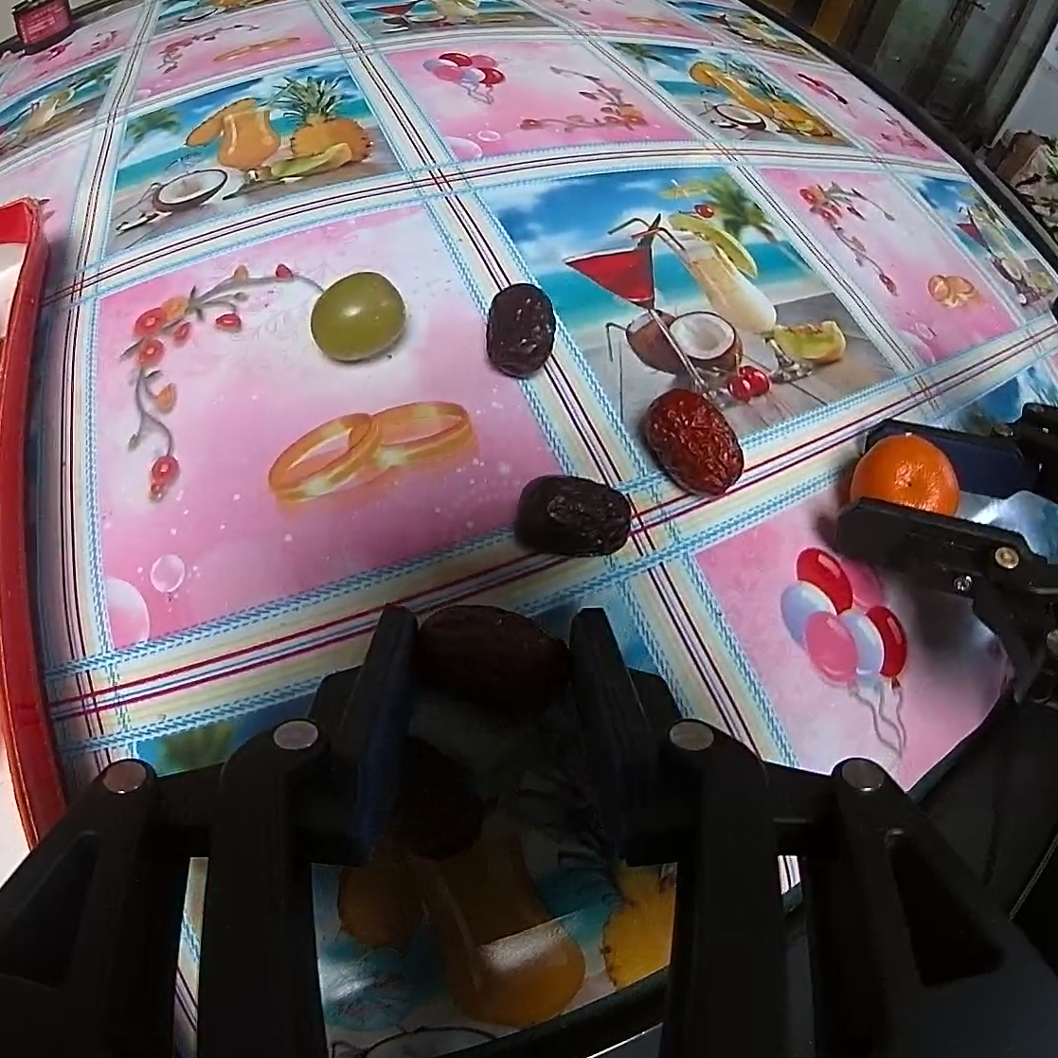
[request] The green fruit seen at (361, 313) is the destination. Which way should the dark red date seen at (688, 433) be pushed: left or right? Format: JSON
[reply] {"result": "left"}
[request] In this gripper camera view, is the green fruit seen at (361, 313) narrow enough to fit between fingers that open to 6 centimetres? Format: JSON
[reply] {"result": true}
